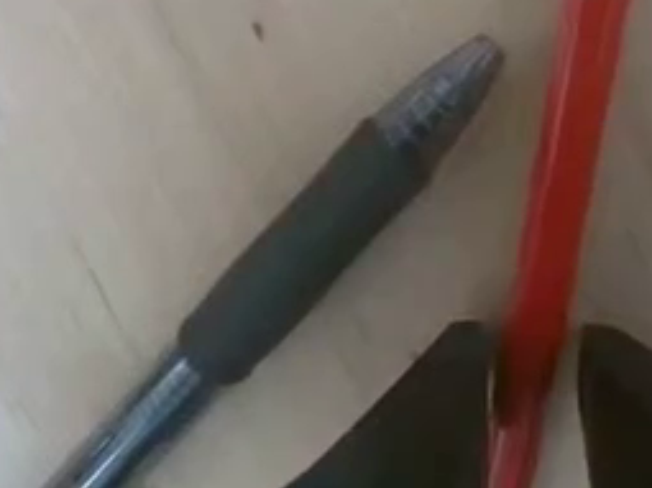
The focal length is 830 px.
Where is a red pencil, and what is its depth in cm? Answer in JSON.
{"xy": [584, 60], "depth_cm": 9.7}
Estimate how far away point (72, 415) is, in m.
0.125
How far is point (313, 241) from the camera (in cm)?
10.8
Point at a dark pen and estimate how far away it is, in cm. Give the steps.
Location: (287, 264)
Endpoints: (230, 268), (292, 325)
Size in pixels = sqrt((292 - 230)^2 + (325 - 268)^2) = 84 px
Physical size: about 1.1 cm
Distance from the camera = focal length * physical size / size in pixels = 830 * 1.1 / 84 = 10.9 cm
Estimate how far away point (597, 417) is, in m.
0.098
